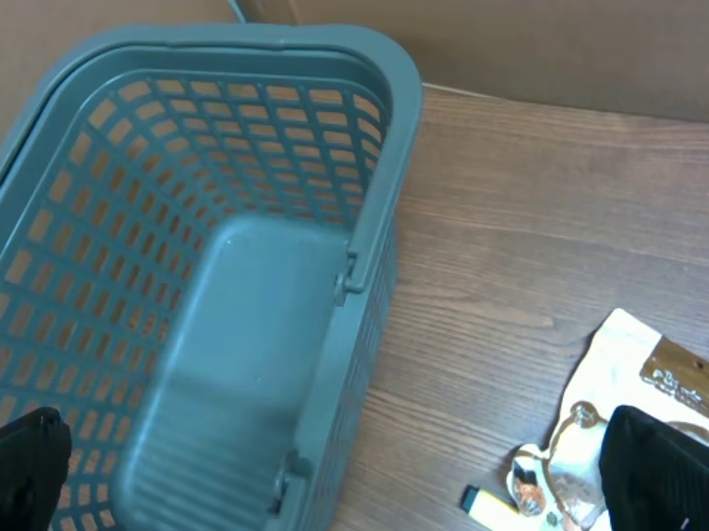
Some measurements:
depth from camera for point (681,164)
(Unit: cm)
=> 52.0 centimeters
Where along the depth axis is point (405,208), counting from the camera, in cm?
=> 56.6 centimeters
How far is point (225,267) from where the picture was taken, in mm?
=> 571 millimeters
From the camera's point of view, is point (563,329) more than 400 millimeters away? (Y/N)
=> Y
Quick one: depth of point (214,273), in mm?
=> 571 millimeters
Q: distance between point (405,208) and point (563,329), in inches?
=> 8.3 inches
